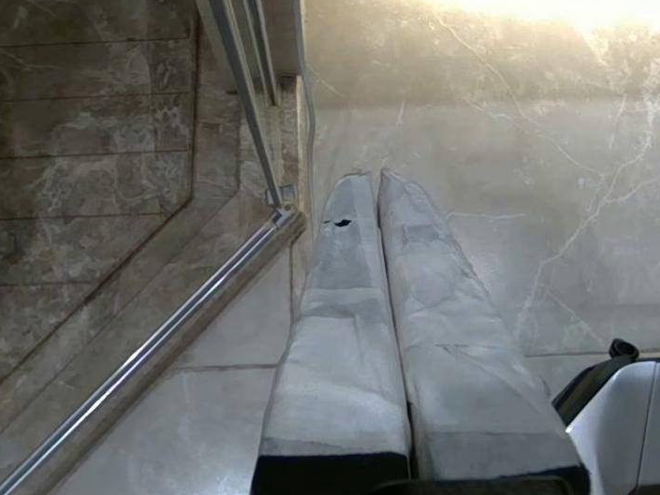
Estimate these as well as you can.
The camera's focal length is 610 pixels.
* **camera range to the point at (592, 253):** 43.2 centimetres
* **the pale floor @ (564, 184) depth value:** 44.4 centimetres
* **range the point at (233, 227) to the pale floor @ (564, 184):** 24.0 centimetres
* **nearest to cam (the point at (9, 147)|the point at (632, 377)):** The point at (632, 377)
